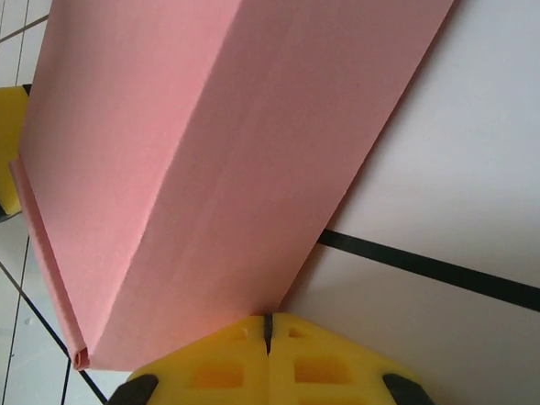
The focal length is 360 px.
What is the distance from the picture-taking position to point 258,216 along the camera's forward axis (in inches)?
2.95

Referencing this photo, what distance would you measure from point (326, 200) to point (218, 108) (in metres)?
0.034

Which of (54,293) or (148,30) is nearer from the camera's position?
(148,30)

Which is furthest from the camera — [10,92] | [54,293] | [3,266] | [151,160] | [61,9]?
[3,266]

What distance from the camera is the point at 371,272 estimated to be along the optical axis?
0.084m

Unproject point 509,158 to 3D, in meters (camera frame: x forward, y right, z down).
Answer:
(0.068, 0.045, -0.008)

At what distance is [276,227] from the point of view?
7.9cm

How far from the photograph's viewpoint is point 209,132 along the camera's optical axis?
0.203 ft

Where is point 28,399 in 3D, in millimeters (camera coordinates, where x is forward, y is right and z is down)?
(223, -153, 124)

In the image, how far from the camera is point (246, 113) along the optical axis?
2.46 inches

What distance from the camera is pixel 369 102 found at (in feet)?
0.238

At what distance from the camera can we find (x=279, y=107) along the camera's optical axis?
6.4 centimetres

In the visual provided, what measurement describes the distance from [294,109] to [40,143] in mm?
100

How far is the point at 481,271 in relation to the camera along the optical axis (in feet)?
0.227

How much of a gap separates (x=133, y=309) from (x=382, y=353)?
0.180 feet

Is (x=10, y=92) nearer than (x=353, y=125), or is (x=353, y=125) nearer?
(x=353, y=125)

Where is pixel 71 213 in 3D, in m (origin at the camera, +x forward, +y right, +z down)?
(0.095, -0.053, 0.003)

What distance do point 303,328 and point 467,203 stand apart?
0.043 m

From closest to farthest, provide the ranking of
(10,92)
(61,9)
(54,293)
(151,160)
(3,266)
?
1. (151,160)
2. (54,293)
3. (61,9)
4. (10,92)
5. (3,266)

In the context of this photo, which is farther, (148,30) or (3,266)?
(3,266)

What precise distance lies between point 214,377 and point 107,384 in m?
0.117

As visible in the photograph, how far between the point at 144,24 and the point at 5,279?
294mm

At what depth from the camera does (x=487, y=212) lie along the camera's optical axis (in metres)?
0.070
